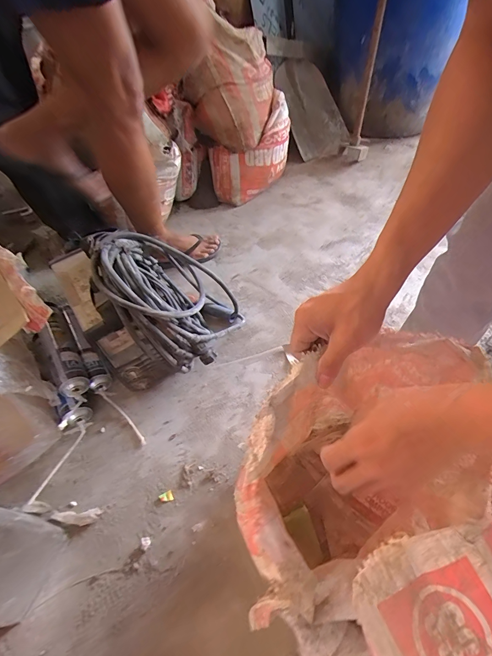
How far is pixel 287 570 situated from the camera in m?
0.268

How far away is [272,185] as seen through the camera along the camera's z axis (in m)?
1.343

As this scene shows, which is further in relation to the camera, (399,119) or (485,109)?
(399,119)

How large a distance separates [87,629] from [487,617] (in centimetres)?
66.3

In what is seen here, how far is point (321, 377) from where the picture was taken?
1.074 ft

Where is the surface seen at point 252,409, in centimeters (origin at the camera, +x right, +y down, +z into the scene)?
(2.2, 20.0, 81.1)

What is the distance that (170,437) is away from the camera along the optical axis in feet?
2.616

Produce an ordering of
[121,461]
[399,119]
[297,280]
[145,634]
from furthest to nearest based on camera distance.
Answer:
[399,119]
[297,280]
[121,461]
[145,634]

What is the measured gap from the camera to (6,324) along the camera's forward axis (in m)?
0.645

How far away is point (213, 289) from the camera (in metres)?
1.061

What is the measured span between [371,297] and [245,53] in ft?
3.602

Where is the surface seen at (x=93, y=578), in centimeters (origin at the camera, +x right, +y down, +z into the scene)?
(-28.2, 47.4, 64.7)

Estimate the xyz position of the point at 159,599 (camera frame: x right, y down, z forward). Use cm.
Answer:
(-15.3, 49.7, 61.3)

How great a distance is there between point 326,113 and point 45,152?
3.760 feet

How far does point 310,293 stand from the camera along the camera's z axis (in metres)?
1.014

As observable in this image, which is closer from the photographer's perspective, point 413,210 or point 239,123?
point 413,210

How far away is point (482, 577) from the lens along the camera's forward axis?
248 mm

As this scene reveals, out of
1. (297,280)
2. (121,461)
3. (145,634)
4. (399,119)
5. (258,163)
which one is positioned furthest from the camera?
(399,119)

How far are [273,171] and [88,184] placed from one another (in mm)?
648

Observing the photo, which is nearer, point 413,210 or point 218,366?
point 413,210

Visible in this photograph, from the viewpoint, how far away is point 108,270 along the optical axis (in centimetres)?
67.6

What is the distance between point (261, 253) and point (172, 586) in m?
0.924

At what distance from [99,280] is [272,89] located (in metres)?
0.941
